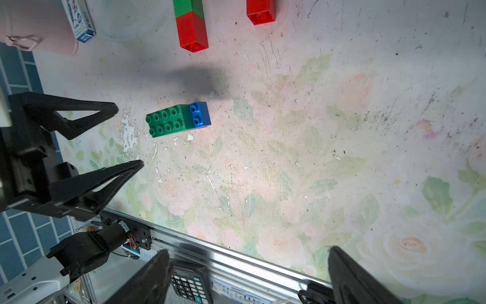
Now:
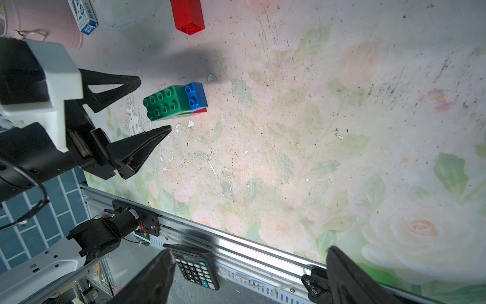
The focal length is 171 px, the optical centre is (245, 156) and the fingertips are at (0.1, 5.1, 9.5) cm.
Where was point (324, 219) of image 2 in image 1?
[321, 235]
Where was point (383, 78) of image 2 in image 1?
[377, 106]
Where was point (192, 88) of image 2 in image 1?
[197, 107]
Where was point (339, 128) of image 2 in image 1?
[337, 149]
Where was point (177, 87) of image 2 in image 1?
[182, 106]
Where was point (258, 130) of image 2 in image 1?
[258, 147]
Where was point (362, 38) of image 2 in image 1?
[359, 69]
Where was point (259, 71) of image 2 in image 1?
[261, 92]
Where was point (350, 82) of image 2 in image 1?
[347, 108]
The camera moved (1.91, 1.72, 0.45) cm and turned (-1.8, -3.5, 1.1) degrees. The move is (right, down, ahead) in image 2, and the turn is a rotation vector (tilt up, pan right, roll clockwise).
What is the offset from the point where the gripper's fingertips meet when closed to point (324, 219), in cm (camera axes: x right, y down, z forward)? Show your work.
Same point in image 1: (321, 235)
Lens distortion: small, but non-square pixels can throw off triangulation
Depth by eye ≈ 28.8 cm
Right of the camera ≈ 13.2 cm
Down from the camera ≈ 9.8 cm
Offset = (right, down, depth) - fingertips = (13.2, 9.8, 28.8) - (0.1, 5.1, 9.5) = (13.1, 4.7, 19.3) cm
Between the fingers? no
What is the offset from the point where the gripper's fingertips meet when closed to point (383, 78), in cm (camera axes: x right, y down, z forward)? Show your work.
Same point in image 1: (377, 106)
Lens distortion: small, but non-square pixels can throw off triangulation
Depth by eye ≈ 20.9 cm
Right of the camera ≈ 16.8 cm
Down from the camera ≈ -9.0 cm
Offset = (right, down, depth) - fingertips = (16.8, -9.0, 20.9) - (0.1, 5.1, 9.5) = (16.7, -14.1, 11.4) cm
Between the fingers? no
